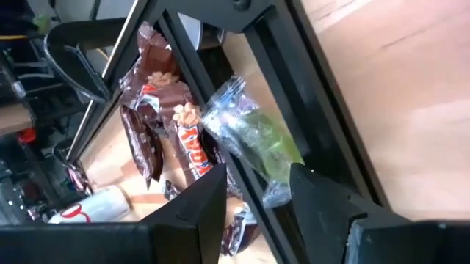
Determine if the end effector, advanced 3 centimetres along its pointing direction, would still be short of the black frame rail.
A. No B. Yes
B
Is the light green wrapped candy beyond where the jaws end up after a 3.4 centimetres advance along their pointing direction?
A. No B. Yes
A
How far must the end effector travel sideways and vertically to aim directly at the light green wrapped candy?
0.3 centimetres to the left, 0.8 centimetres up.
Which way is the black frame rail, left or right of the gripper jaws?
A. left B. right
A
